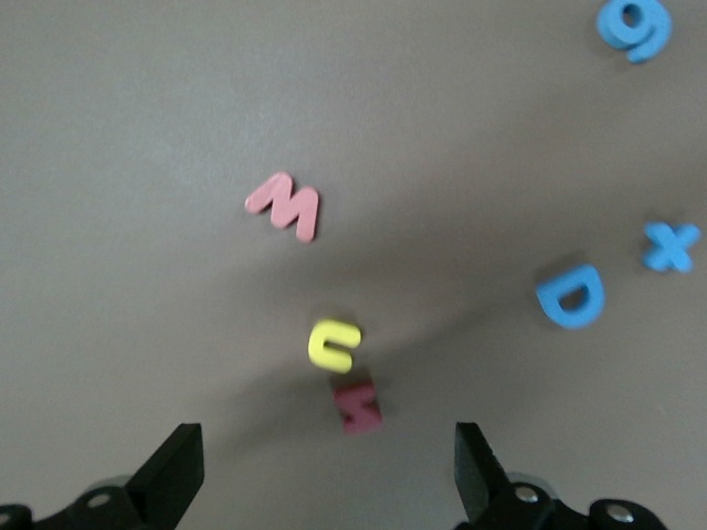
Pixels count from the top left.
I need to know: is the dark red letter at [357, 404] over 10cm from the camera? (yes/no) yes
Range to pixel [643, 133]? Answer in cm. 21.5
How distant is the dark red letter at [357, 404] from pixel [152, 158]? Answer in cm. 15.7
